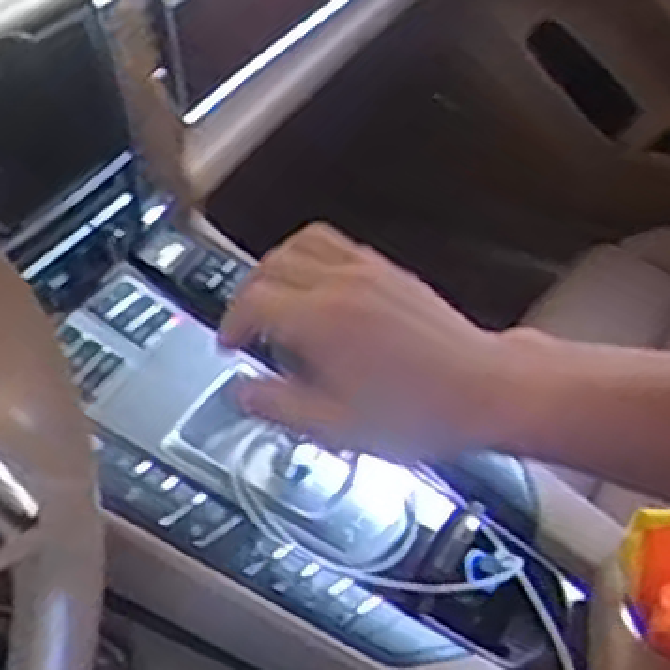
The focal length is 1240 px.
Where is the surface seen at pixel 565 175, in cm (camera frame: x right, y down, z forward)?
(26.8, -18.5, 142.0)

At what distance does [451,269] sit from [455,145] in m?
0.145

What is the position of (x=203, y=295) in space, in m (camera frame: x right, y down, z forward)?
(-0.090, -0.027, 0.850)

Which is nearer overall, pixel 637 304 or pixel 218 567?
pixel 218 567

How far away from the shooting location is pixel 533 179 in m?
1.445

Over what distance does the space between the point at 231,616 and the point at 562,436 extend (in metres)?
0.239

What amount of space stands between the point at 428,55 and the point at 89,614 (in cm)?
92.8

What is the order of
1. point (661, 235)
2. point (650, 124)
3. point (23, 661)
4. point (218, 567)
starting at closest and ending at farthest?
point (23, 661)
point (218, 567)
point (661, 235)
point (650, 124)

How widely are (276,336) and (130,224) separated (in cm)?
25.8

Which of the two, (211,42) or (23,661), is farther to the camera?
(211,42)

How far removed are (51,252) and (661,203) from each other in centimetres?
84.0

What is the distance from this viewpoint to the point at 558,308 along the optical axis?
127.8 cm

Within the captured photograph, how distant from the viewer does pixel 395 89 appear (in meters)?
1.361

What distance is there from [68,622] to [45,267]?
0.321 meters

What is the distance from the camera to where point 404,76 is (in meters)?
1.345

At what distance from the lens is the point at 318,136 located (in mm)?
1413

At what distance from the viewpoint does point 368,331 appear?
1.878 feet

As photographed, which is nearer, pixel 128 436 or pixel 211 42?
pixel 128 436

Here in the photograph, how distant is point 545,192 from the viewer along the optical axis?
57.14 inches

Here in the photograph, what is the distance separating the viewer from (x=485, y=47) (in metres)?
1.318

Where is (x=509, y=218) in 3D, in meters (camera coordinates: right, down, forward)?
(0.213, -0.142, 1.499)

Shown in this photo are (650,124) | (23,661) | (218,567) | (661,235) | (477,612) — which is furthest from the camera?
(650,124)

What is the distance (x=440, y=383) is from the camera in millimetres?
575
